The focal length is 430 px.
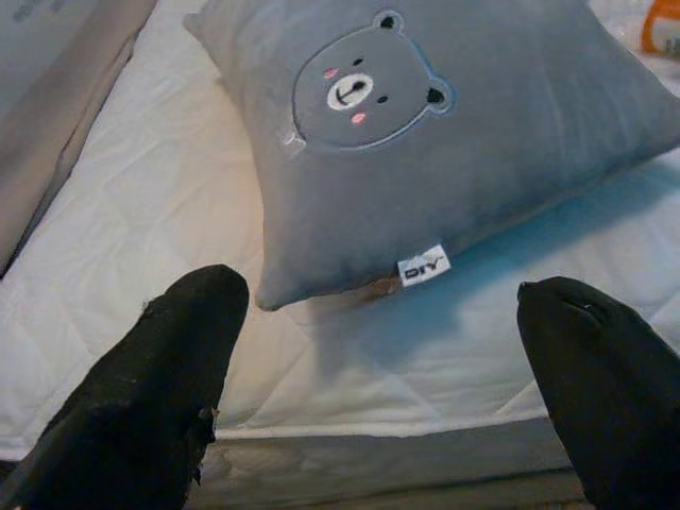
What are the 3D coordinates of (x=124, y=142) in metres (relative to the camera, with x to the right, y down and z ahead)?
(-0.273, -0.140, 0.539)

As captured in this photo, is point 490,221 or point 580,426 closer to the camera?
point 580,426

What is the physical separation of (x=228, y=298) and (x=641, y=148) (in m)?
0.251

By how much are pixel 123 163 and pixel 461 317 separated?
1.410 feet

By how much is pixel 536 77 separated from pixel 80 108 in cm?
61.7

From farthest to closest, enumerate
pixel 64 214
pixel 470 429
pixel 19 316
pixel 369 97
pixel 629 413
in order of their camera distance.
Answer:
pixel 64 214 > pixel 19 316 > pixel 470 429 > pixel 369 97 > pixel 629 413

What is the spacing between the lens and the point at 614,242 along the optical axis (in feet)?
0.972

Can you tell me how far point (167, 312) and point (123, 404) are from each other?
0.021 m

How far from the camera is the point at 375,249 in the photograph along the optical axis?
0.227 meters

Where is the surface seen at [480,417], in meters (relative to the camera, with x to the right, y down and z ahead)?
(0.101, 0.119, 0.317)

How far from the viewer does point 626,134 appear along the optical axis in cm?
23.4

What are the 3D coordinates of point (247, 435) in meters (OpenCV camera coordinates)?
(-0.077, 0.144, 0.345)

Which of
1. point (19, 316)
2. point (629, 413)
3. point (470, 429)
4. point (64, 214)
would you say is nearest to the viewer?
point (629, 413)

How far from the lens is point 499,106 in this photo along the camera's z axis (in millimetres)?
222

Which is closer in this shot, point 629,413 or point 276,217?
point 629,413

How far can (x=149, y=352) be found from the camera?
65mm

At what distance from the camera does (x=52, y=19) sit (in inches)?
24.43

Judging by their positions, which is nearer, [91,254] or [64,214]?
[91,254]

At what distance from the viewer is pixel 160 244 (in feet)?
1.355

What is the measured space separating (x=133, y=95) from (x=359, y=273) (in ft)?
1.774

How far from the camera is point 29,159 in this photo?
0.526 metres

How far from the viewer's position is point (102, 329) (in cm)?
37.7

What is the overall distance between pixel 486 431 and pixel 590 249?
6.63 inches
